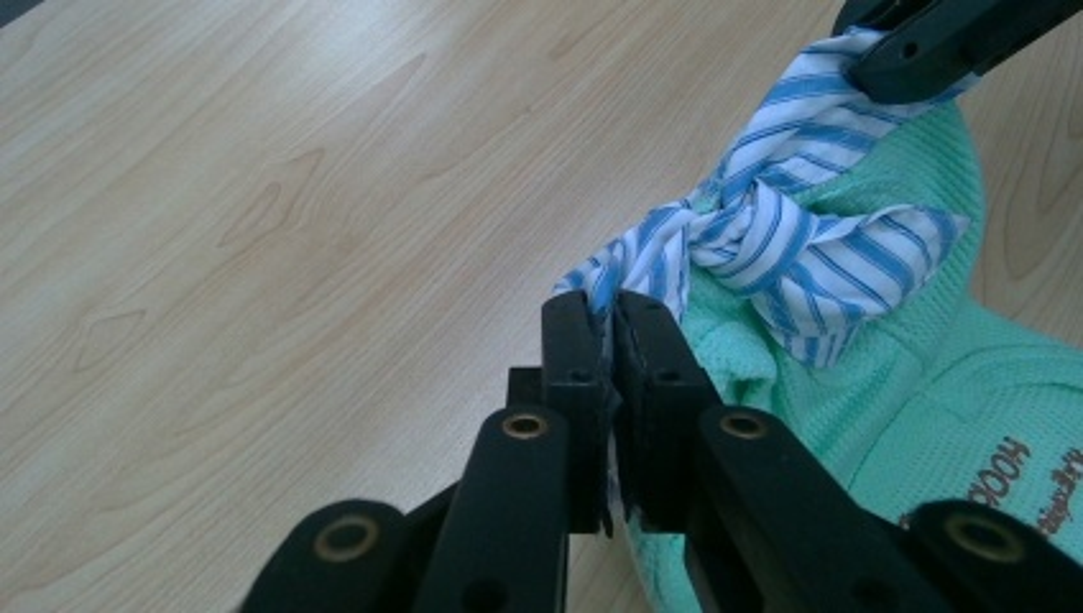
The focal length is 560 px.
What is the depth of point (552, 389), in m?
0.08
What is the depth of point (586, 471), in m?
0.08
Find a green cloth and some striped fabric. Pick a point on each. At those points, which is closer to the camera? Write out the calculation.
Green cloth: pixel (938, 417), depth ≈ 18.8 cm
Striped fabric: pixel (826, 269), depth ≈ 11.1 cm
Depths: 11.1 < 18.8
Answer: striped fabric
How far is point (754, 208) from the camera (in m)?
0.11
